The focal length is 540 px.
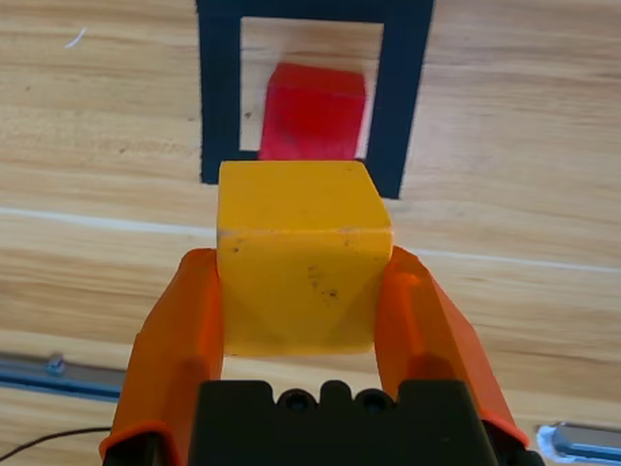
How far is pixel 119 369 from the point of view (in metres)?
0.346

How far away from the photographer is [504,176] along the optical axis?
10.37 inches

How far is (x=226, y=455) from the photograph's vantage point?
0.071 m

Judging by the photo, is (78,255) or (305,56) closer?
(305,56)

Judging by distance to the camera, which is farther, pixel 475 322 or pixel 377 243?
pixel 475 322

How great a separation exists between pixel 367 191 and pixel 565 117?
0.154 meters

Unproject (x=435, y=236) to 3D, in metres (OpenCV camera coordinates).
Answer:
(0.064, 0.002, 0.282)

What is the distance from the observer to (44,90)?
256mm

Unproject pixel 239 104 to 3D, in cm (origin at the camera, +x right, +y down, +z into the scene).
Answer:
(-3.4, -6.2, 25.4)

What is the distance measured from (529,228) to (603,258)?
4.3 cm

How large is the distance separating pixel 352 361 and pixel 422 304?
21.8 centimetres

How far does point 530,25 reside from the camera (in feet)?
0.753

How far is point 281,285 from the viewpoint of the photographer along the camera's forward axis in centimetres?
13.1

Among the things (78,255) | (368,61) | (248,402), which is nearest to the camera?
(248,402)

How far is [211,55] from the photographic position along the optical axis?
24.4cm

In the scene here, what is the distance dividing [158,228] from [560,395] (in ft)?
0.847

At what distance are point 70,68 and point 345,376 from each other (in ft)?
0.758

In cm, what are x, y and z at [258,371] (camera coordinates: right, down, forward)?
(-3.3, 8.6, 33.2)

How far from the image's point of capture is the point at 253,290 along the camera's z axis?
132mm

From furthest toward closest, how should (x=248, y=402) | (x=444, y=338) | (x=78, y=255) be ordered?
(x=78, y=255)
(x=444, y=338)
(x=248, y=402)

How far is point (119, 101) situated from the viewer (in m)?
0.257

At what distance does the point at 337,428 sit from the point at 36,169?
0.261 m

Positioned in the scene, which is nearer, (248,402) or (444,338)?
(248,402)
